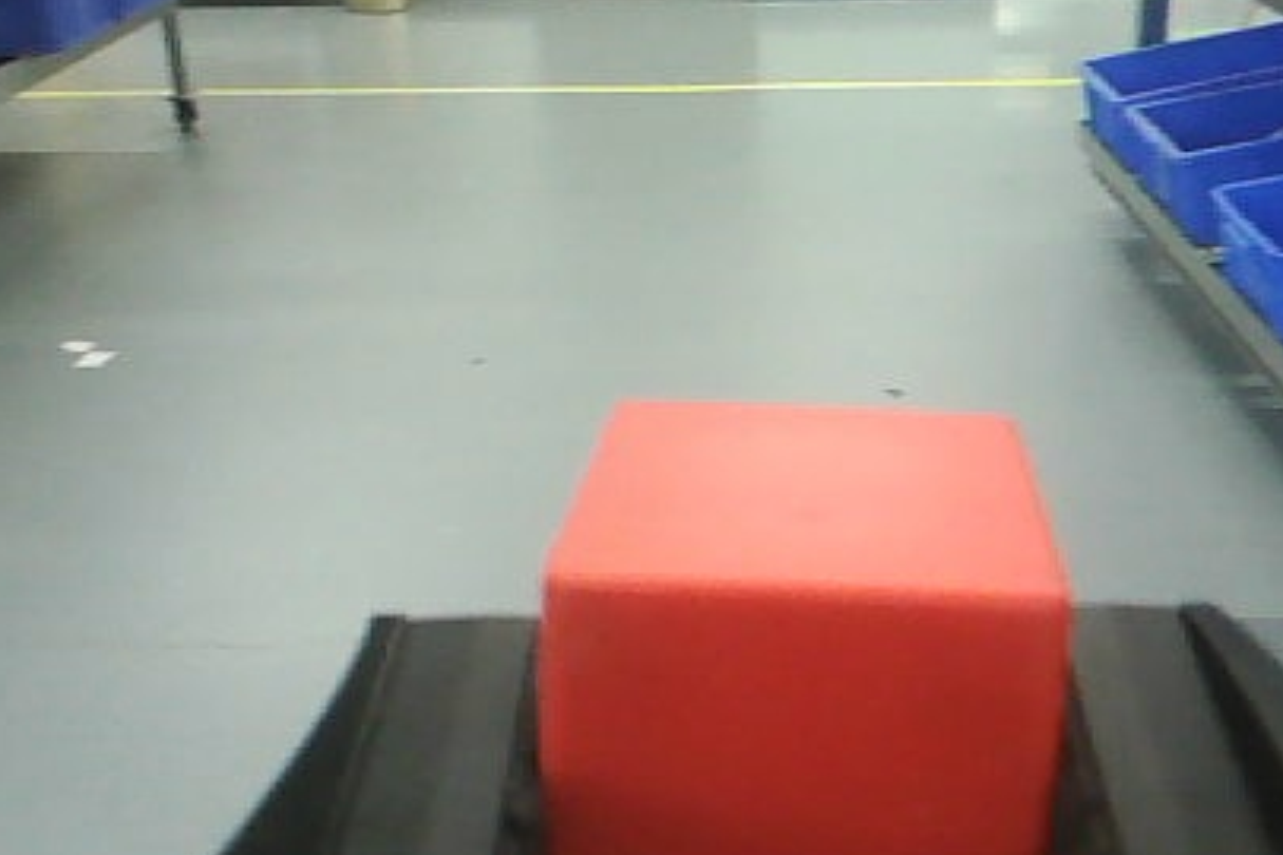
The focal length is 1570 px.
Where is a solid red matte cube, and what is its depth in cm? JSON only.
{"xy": [803, 638], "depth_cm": 10.2}
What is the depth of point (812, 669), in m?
0.103
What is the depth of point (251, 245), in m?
3.169
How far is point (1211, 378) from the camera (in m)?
2.513
